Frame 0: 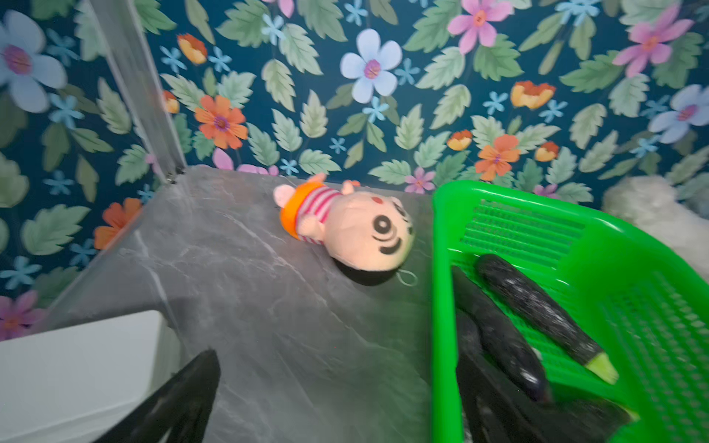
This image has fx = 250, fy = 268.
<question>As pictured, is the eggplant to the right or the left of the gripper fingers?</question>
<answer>Right.</answer>
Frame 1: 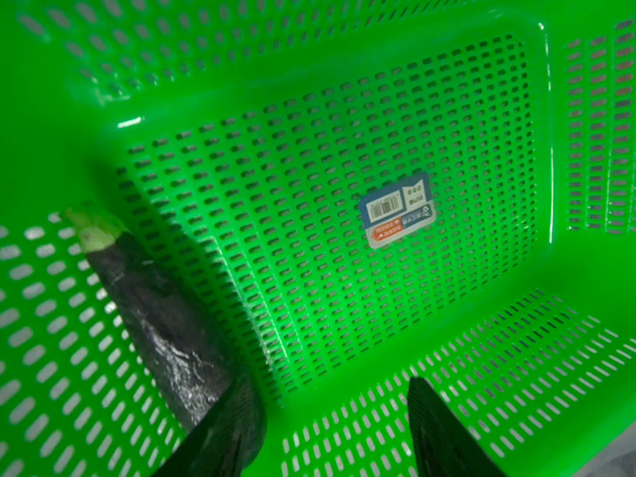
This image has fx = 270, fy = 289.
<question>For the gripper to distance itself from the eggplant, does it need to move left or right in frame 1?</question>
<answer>Right.</answer>
